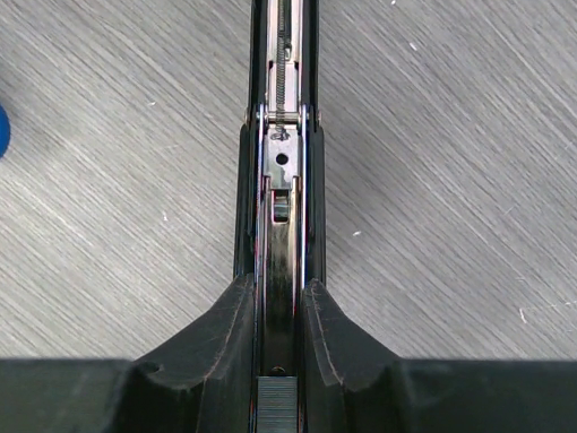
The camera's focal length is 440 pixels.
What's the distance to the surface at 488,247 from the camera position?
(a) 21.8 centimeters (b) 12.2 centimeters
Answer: (a)
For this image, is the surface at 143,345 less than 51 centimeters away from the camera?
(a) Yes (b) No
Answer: (a)
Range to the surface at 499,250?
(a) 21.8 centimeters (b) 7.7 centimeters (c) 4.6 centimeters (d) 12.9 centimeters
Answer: (a)
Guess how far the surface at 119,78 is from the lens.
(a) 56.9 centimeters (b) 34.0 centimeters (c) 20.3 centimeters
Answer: (c)
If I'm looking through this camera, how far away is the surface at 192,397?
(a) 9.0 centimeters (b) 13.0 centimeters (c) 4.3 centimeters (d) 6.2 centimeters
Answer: (c)
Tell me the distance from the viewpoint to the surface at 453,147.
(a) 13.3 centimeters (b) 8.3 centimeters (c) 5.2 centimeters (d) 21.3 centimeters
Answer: (d)
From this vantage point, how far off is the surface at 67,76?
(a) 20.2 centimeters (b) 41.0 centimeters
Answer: (a)
